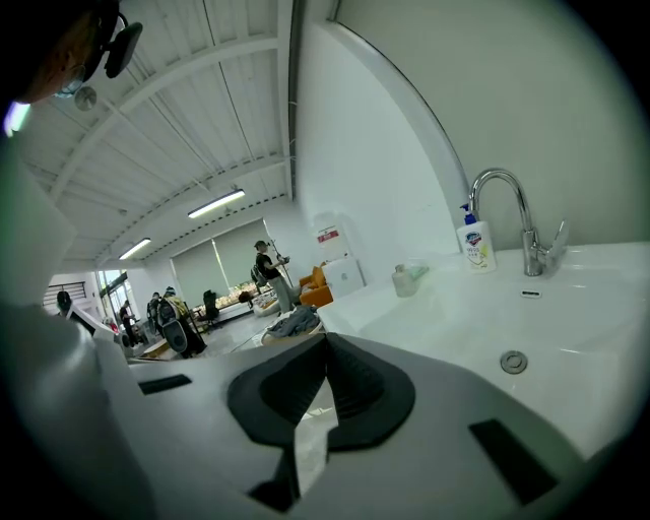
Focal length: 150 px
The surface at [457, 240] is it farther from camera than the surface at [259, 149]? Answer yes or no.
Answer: no
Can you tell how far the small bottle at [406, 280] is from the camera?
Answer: 45.3 cm or so.
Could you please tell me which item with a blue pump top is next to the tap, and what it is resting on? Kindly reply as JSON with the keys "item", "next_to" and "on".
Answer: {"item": "white pump bottle", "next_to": "tap", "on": "sink"}
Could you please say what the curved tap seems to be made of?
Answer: Shiny, chrome-like metal
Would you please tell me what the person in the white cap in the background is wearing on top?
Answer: The person standing in the background is actually wearing a black cap, along with a dark top.
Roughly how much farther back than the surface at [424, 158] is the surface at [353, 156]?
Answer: Around 41.9 cm deeper.
